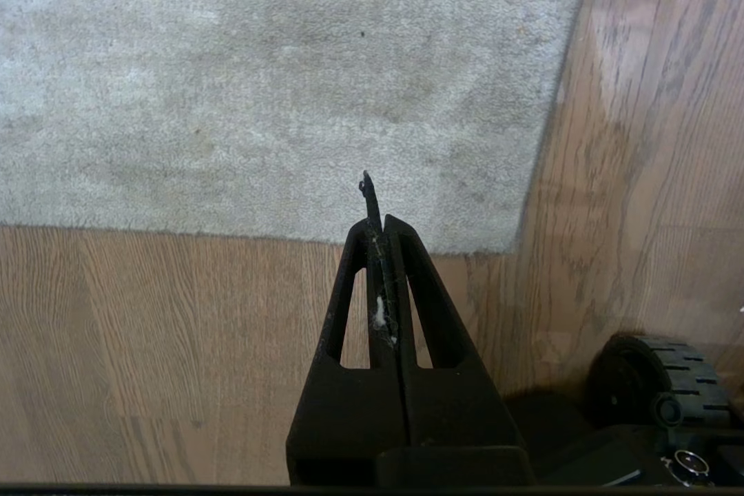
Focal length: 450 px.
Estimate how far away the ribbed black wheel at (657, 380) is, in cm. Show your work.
Real span ≈ 13.6 cm
Edges: (588, 379), (719, 382)
Apparent span = √((719 - 588)² + (382 - 379)²) = 131 px
Depth = focal length · real span / apparent span = 450 · 13.6 / 131 = 46.7 cm
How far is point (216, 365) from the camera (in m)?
0.57
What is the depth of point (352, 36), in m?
0.40
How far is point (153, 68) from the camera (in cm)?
41.2
